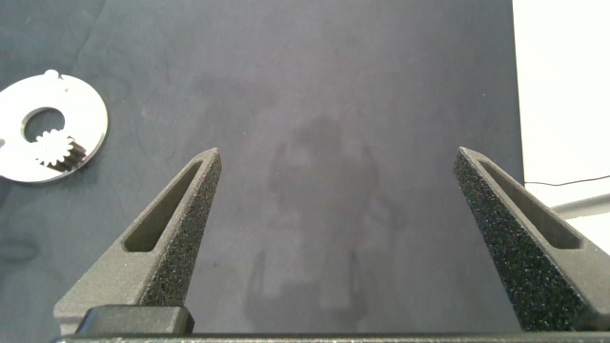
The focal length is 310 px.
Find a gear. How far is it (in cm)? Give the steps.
Position in the image: (60, 151)
Opposite edges: (47, 166), (68, 136)
Size in the image = √((68 - 47)² + (166 - 136)²) = 37 px
Physical size ≈ 3.7 cm
Depth = focal length × physical size / size in the image = 310 × 3.7 / 37 = 31.0 cm
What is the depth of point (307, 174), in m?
0.375
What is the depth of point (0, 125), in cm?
36.0
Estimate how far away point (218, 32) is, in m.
0.424
